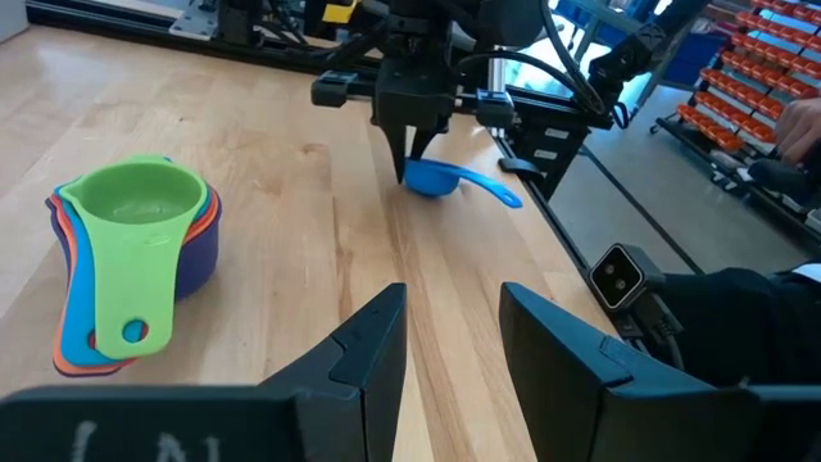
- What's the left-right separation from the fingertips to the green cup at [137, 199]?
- Left: 7.3 inches.
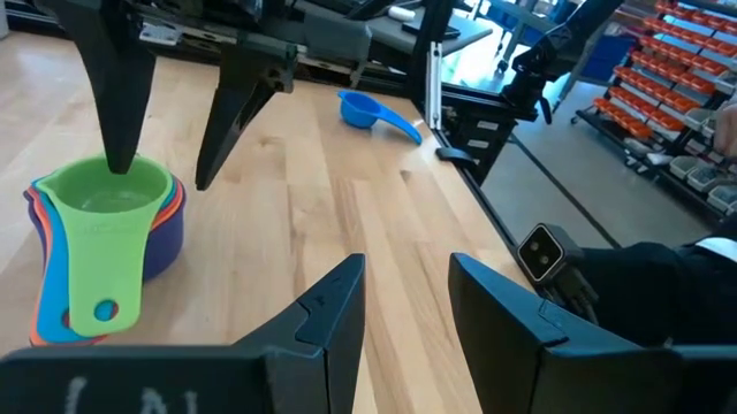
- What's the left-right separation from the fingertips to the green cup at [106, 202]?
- Left: 7.6 inches.
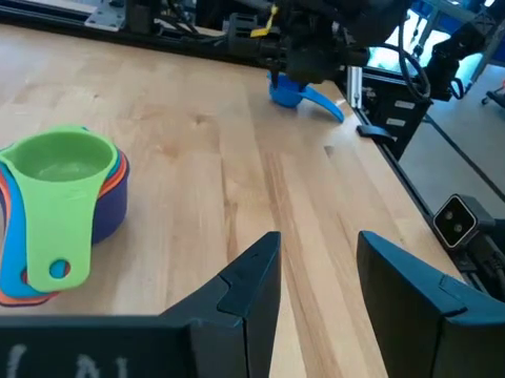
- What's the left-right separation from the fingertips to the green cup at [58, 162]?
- Left: 7.3 inches.
